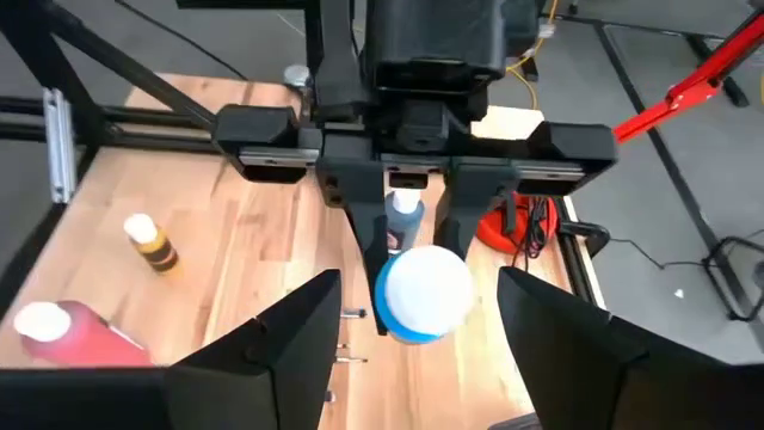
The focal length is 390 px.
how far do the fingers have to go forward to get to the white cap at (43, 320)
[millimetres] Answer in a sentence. The axial distance from the jaws to the white cap at (43, 320) is 161 mm.
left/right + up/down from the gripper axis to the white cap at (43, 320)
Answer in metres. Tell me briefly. It's 0.289 m left and 0.131 m down.
